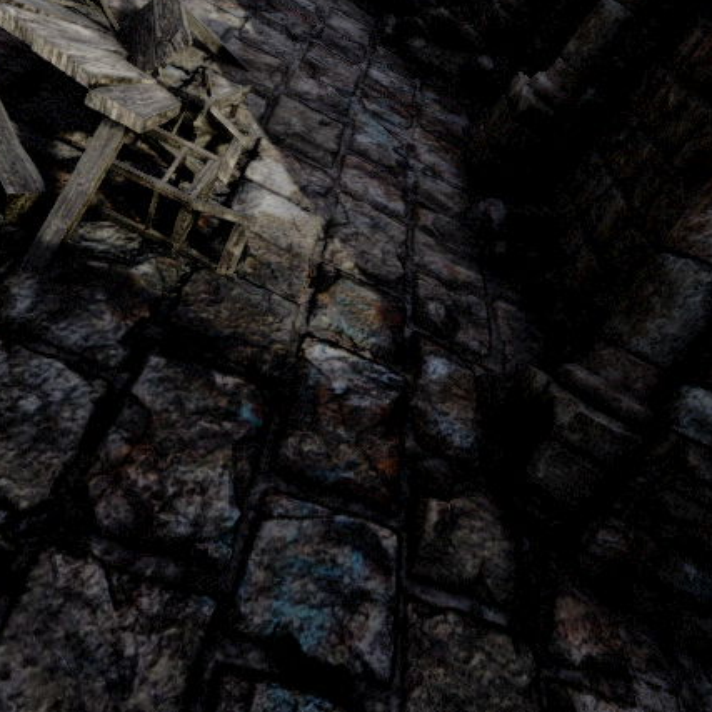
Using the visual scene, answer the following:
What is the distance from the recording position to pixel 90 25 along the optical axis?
16.1 feet

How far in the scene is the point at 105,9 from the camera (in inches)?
203

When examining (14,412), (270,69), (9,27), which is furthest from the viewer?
(270,69)

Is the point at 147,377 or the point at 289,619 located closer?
the point at 289,619

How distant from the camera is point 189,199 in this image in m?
3.50

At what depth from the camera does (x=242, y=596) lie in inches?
103

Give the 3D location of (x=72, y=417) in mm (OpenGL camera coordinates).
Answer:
(-1526, -332, -2722)

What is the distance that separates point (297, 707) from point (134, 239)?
3.09 meters

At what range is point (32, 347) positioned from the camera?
284cm

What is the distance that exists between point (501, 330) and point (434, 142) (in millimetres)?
3788

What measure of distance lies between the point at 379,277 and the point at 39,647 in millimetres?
3770

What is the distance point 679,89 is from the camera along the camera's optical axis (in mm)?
5470

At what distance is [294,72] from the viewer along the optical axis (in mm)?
7096

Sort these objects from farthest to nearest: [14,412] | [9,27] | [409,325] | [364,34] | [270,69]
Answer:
[364,34]
[270,69]
[409,325]
[9,27]
[14,412]

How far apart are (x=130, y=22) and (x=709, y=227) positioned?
19.8 feet

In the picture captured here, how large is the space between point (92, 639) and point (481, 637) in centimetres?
209

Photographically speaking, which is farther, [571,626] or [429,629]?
[571,626]

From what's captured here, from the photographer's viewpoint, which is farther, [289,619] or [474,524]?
[474,524]

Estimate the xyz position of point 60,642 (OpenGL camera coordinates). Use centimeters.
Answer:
(-124, -121, -214)

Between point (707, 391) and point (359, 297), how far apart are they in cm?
249

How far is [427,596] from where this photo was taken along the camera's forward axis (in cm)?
313

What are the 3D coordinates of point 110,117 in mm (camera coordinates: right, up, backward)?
(-1547, 1500, -3195)

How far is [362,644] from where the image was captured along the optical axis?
2769mm
